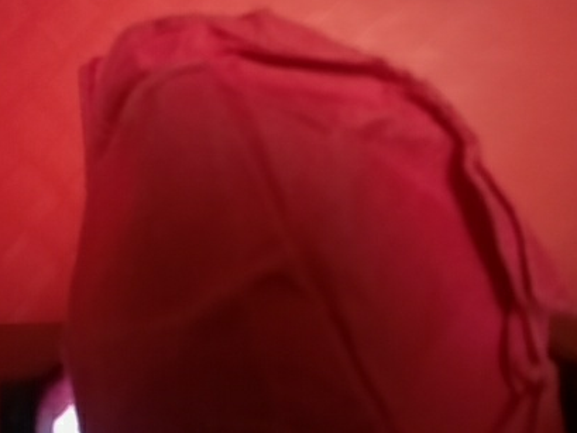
[INFO] the spot at pixel [512, 150] depth from viewpoint: 12.2 cm
[INFO] depth to the spot at pixel [61, 21]: 11.7 cm
[INFO] the spot at pixel [82, 52] camera distance: 11.7 cm
